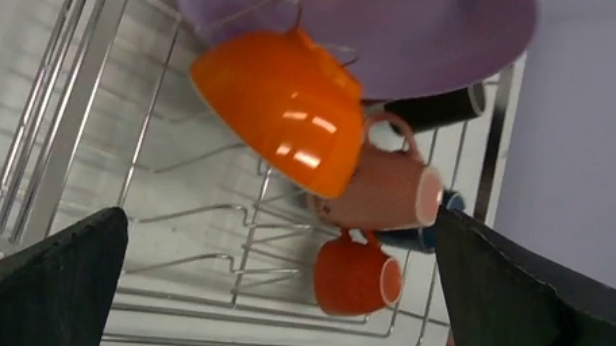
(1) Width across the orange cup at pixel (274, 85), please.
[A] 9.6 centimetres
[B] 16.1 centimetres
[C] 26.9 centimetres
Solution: [A]
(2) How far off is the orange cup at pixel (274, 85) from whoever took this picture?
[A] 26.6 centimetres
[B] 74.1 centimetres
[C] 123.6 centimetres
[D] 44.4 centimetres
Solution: [A]
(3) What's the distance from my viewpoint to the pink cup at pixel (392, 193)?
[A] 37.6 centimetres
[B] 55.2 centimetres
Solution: [A]
